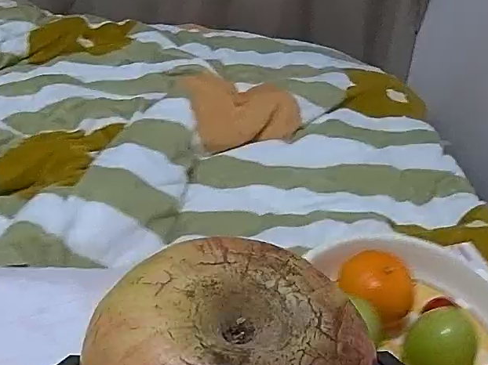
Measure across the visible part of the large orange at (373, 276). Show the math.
Physical size ~ 5.6 cm
Edge pixels: (350, 257), (411, 307)
Size in the image = sqrt((411 - 350)**2 + (307 - 257)**2) = 79 px
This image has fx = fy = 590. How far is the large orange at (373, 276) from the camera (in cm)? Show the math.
Distance = focal length * physical size / size in the image = 590 * 5.6 / 79 = 41.8 cm
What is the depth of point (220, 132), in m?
0.930
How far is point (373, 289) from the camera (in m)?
0.394
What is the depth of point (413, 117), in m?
1.122
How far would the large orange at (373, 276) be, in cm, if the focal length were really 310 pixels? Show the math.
Distance = focal length * physical size / size in the image = 310 * 5.6 / 79 = 22.0 cm
